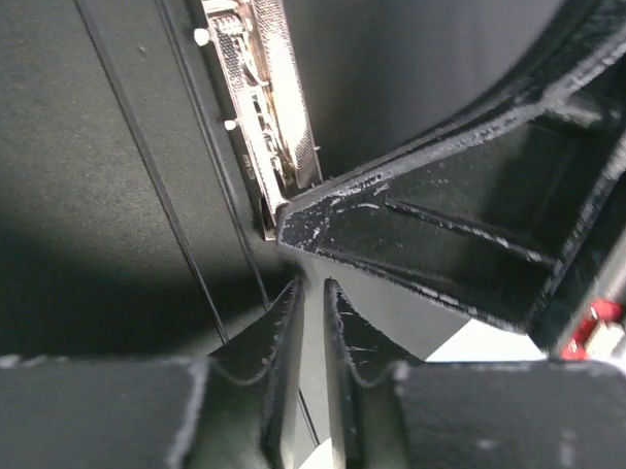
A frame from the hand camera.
(1) How much distance lies between the spot at pixel [598, 330] and the spot at pixel [87, 432], point to point? I need it in centimetres. Format: JSON
Solution: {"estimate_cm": 12.8}
(2) What's the z-distance of the spot at pixel [569, 154] from the camera? I need it in centimetres. Format: JSON
Solution: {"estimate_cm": 11.1}
(3) How far does the spot at pixel [569, 154] sit from the spot at pixel [615, 316]? I need it in centimetres. Format: JSON
Solution: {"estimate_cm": 4.7}
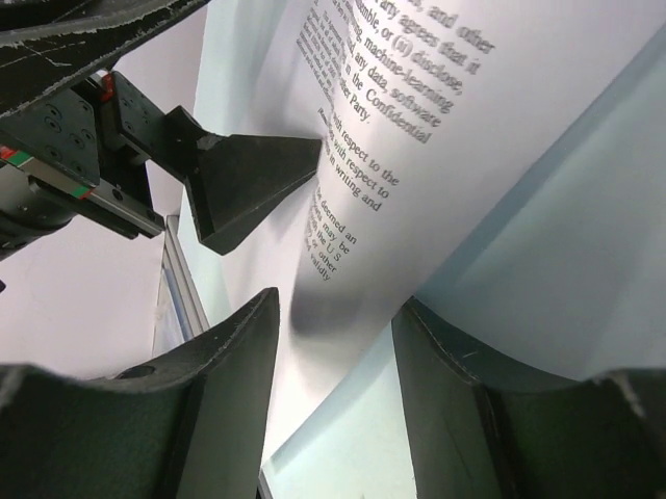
(4) How much distance lies between the spot at pixel [67, 265] and the spot at pixel [45, 279], point to point? I need it in centimetres. Format: JSON
Solution: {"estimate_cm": 3.1}
(5) What's the z-distance of the spot at pixel [45, 279] from the camera? I need it in centimetres. Format: JSON
Solution: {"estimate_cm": 49.3}
(6) How far does the spot at pixel [236, 221] sit from the spot at pixel [606, 111]? I need it in centimetres. Format: JSON
Solution: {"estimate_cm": 15.9}
